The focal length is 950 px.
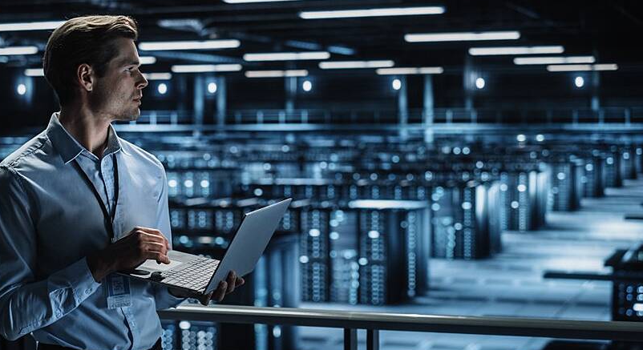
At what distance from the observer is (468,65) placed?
38.4 m

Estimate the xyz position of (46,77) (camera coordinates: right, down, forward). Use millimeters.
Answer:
(-570, -203, 1961)

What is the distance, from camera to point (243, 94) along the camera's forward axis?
147 feet

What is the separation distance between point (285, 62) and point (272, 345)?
2651cm

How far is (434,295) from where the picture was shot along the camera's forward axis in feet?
49.3

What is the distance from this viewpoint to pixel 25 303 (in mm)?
1866

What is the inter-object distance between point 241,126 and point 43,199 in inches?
1663

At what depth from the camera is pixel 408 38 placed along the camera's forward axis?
2114 centimetres

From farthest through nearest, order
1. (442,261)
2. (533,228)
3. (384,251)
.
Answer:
1. (533,228)
2. (442,261)
3. (384,251)

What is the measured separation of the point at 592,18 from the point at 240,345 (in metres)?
18.0

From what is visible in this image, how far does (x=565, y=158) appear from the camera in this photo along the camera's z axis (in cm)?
2614

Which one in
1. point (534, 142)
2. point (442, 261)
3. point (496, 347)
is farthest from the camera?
point (534, 142)

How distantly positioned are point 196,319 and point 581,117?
36.1 m

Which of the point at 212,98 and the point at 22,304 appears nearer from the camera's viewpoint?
the point at 22,304

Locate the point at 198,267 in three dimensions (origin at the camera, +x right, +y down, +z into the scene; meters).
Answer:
(-0.26, 0.20, 2.03)

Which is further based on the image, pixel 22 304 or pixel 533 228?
pixel 533 228

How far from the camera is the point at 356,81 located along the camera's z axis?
136 ft

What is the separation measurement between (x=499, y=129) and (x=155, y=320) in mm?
36623

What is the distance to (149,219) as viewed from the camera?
2.12m

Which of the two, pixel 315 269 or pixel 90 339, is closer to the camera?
pixel 90 339

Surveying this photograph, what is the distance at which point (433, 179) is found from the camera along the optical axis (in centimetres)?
1939

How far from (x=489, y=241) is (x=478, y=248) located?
0.42 meters

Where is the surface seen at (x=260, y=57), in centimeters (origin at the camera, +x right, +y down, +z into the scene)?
(-178, -346, 2807)
